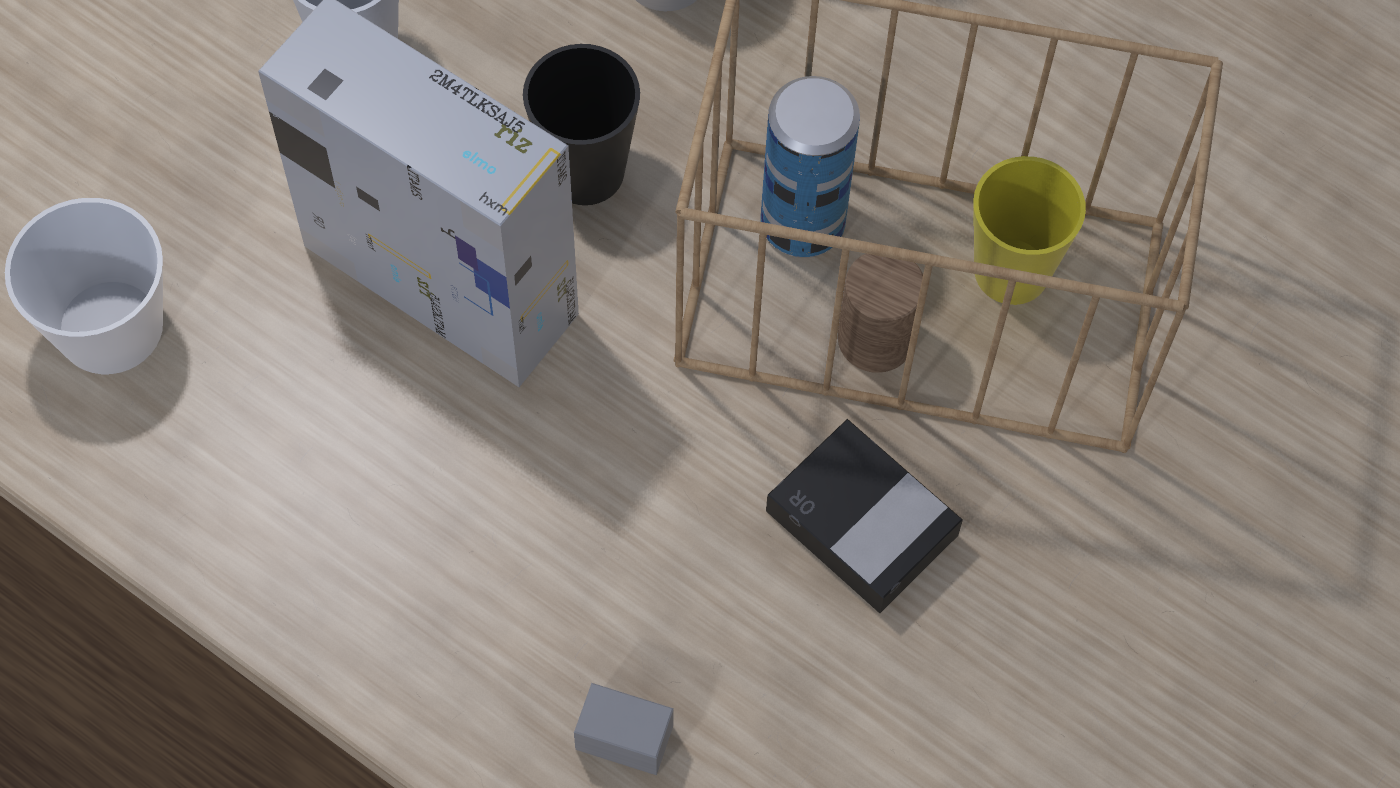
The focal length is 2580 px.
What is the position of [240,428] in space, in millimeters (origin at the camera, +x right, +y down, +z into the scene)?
(-275, 21, 1544)

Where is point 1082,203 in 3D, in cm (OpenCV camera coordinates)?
(22.5, -11.2, 152.0)

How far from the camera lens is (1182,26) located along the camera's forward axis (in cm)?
167.3

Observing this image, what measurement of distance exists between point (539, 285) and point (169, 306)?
0.823ft

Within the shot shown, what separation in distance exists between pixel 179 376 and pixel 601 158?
0.942ft

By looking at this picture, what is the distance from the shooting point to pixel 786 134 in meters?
1.480

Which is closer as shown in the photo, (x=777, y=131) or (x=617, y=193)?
(x=777, y=131)

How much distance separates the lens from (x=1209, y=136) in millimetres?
1414

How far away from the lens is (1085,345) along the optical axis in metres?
1.575

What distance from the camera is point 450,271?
1.472m

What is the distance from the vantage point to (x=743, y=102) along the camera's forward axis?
164.4 centimetres

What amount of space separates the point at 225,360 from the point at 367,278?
9.9 centimetres

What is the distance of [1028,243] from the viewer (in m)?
1.599

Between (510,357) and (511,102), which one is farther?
(511,102)

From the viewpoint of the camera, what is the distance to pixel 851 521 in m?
1.495

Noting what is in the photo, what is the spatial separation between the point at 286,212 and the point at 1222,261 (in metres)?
0.583
